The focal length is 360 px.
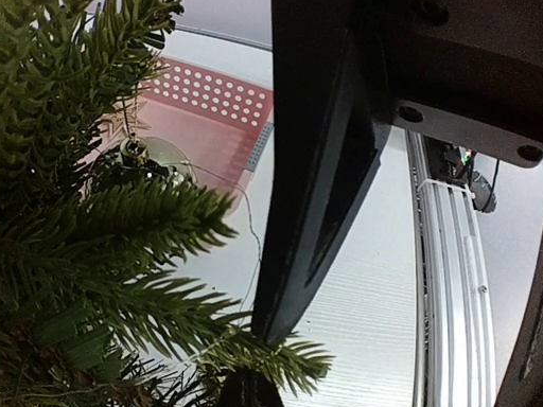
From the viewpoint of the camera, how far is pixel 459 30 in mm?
62

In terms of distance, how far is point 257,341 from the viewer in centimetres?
8.0

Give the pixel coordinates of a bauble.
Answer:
(159,162)

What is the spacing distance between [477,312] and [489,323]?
0.083ft

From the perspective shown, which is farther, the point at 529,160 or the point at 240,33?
the point at 240,33

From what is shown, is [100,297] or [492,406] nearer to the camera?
[100,297]

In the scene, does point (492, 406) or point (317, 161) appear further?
point (492, 406)

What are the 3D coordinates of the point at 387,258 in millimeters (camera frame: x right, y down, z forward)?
(147, 69, 438)

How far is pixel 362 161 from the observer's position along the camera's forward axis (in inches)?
4.00

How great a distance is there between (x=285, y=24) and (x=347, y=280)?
14.75 inches

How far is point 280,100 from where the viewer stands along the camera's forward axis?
0.067 m

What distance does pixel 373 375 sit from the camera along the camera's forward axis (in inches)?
13.76

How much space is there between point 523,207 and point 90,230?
692mm

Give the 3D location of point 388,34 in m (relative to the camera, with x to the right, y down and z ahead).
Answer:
(0.031, -0.043, 0.083)

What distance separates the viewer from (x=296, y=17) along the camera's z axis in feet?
0.210

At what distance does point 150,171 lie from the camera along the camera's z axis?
0.150 m

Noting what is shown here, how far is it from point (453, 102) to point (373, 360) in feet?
1.113

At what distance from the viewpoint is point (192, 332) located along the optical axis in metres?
0.074
